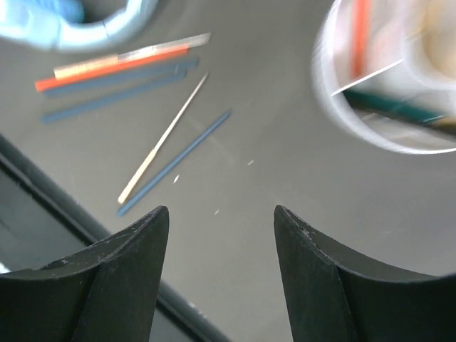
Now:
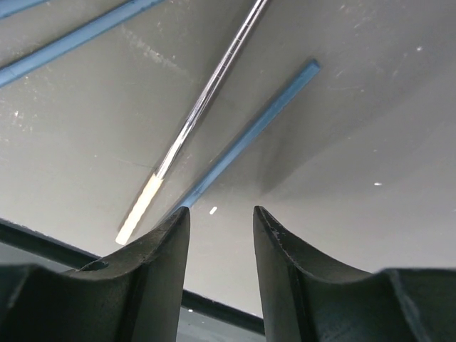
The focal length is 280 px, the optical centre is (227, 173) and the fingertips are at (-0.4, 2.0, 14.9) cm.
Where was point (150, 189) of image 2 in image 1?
[148, 159]
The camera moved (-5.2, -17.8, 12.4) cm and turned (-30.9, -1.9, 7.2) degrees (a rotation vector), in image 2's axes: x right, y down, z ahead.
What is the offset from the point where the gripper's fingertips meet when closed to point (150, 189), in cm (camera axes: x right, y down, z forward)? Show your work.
Same point in image 1: (148, 159)
Lens distortion: small
Corrected for the turn = (148, 159) rotated by (30.9, 1.9, -7.2) degrees = (132, 0)
Shift in y = 0 - 189 = -189 px
Pixels from centre = 0 - 173 = -173 px
Depth = (focal length * move down - pixels from centre * move ahead) / shift = (280 * (-17.8) - (-173) * 12.4) / (-189) = (-4984 - (-2145.2)) / (-189) = -2838.8 / (-189) = 15.0 cm
Right of the camera = (x - centre x) * depth / focal length = (150 - 227) * 15.0 / 280 = -4.1 cm
Down from the camera = (y - centre y) * depth / focal length = (189 - 173) * 15.0 / 280 = 0.9 cm
From the fingertips = (right, down, depth) - fingertips = (-4.1, 0.9, 15.0) - (-0.4, 2.0, 14.9) = (-3.7, -1.1, 0.1) cm
Would the fingertips close on that exact spot? maybe
